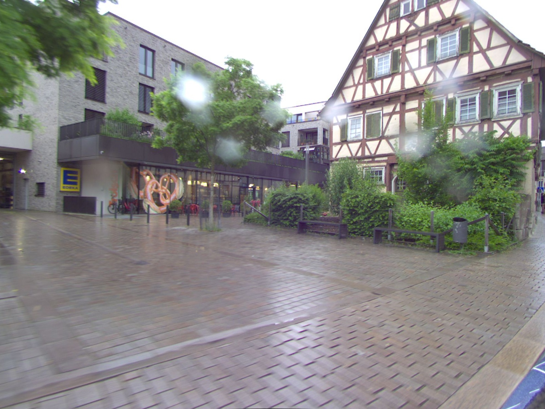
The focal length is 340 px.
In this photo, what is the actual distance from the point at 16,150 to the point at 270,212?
2286cm

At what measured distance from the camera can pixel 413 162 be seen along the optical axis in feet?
43.1

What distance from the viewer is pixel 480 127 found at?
577 inches

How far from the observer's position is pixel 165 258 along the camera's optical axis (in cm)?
779

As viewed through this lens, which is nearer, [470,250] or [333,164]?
[470,250]

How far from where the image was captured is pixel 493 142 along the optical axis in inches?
546

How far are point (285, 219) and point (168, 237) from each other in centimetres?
552

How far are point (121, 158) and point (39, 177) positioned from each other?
843 cm

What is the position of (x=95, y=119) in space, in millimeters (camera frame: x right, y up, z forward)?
(-10645, 4926, 20344)

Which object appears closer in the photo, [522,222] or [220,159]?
[522,222]

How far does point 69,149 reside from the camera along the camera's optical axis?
71.8 ft

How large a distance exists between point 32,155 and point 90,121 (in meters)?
8.37

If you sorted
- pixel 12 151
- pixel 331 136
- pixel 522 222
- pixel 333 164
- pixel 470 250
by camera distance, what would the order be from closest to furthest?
pixel 470 250 → pixel 522 222 → pixel 333 164 → pixel 331 136 → pixel 12 151

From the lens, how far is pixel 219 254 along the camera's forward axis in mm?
8190

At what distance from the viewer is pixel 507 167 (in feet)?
42.6

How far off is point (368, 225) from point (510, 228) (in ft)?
15.3

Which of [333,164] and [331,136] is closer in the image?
[333,164]

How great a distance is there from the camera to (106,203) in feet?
74.0

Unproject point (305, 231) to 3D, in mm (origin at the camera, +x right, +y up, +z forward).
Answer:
(1317, -1023, 13521)

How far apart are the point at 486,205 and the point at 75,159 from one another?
22.3 metres

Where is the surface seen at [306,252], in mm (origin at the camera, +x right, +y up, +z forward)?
(881, -1203, 8802)

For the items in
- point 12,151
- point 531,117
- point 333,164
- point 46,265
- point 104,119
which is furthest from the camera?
point 12,151

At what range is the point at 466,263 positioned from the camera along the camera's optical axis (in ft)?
29.3
